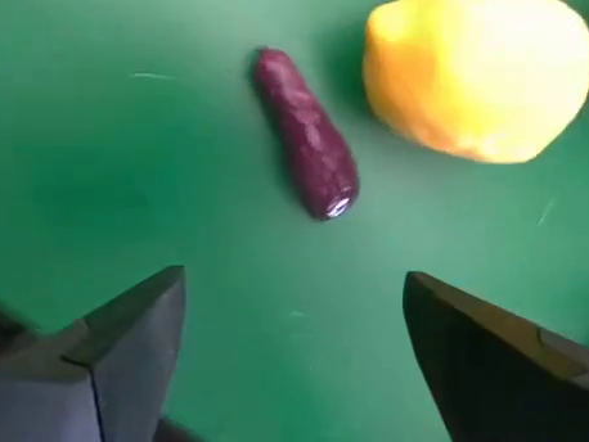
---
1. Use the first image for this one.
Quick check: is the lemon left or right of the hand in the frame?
right
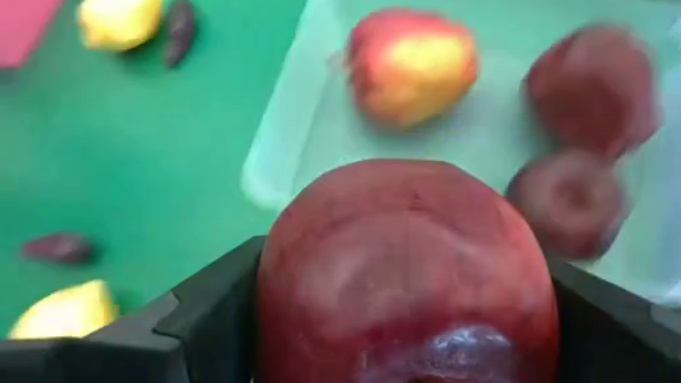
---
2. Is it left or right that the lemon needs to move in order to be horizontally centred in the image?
right
